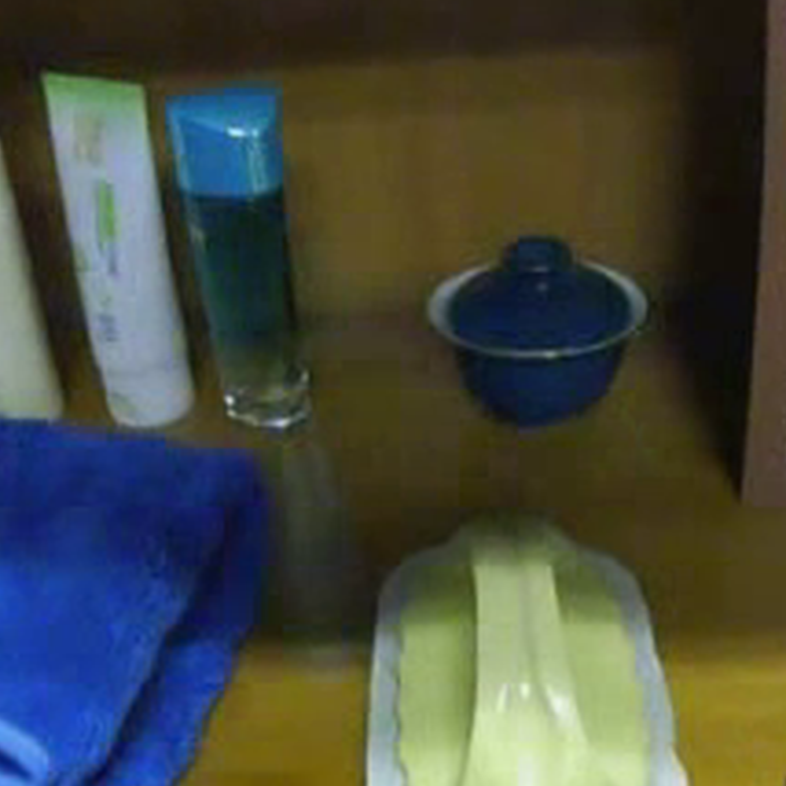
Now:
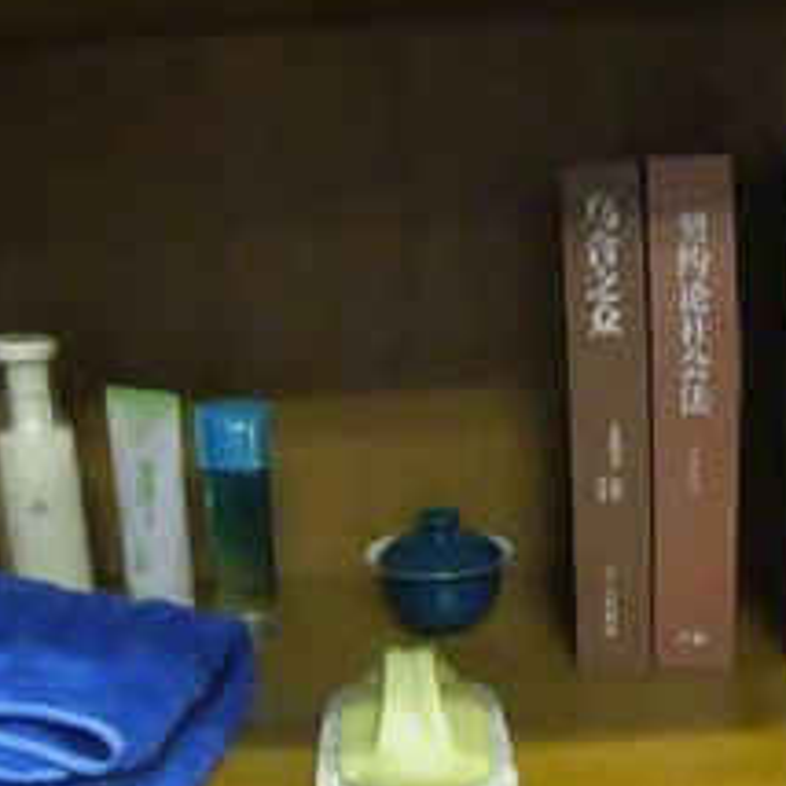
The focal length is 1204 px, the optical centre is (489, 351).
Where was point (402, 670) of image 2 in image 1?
[503, 595]
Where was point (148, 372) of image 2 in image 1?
[108, 49]
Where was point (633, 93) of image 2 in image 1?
out of view
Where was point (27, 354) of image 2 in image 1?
out of view
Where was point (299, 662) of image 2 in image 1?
[336, 473]
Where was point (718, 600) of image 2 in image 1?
out of view
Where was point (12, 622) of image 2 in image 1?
out of view
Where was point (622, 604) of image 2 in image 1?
out of view
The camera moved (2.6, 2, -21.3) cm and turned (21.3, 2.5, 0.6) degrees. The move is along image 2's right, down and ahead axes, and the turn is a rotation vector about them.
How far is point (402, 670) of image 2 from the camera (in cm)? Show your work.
In image 1: (503, 595)
Lens distortion: too large to triangulate
Depth ≈ 44.0 cm
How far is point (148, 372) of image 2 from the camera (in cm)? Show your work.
In image 1: (108, 49)
Lens distortion: too large to triangulate
Depth ≈ 69.6 cm
